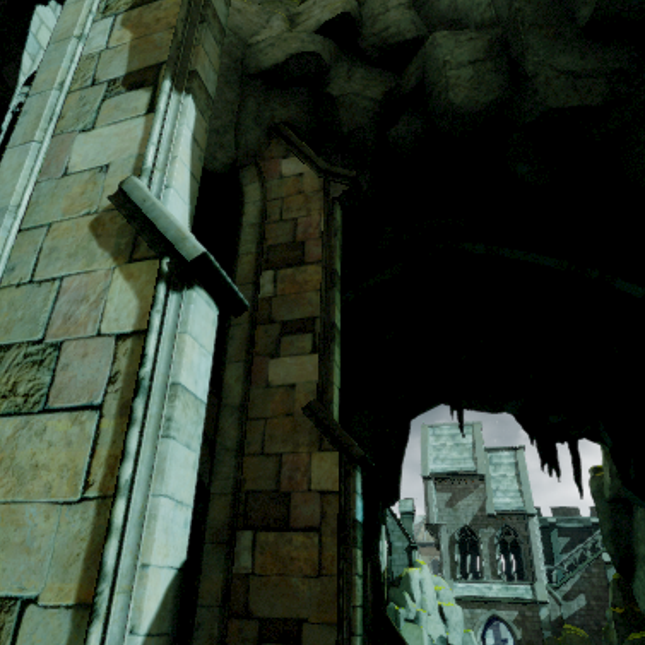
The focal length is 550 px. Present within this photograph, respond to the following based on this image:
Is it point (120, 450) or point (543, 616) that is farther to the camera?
point (543, 616)

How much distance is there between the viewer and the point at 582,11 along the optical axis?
1061 centimetres

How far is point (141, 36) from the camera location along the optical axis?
644 centimetres

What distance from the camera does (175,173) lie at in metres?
5.27

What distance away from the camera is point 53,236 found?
5137 mm

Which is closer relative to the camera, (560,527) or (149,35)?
(149,35)

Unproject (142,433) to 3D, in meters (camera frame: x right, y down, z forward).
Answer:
(-1.29, 0.80, 3.80)

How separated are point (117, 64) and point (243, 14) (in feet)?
33.6

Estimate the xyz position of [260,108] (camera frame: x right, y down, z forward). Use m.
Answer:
(-1.61, -5.37, 13.90)

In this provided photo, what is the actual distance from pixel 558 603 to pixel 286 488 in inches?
1655

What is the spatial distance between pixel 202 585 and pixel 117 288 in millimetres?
6350

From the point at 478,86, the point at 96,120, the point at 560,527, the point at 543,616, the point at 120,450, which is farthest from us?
the point at 560,527

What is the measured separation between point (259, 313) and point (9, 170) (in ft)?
20.0

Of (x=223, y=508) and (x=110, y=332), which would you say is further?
(x=223, y=508)

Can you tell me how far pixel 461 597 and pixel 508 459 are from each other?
42.3 ft

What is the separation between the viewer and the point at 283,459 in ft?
31.6

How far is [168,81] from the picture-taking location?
5722mm

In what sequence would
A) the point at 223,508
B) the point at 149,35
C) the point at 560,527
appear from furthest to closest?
the point at 560,527 > the point at 223,508 > the point at 149,35

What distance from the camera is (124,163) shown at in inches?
211

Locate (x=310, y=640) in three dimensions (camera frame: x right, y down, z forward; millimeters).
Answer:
(-208, 4805, 8112)

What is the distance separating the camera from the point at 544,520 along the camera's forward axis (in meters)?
47.9

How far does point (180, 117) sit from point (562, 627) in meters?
47.7

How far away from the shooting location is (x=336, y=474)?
30.3ft
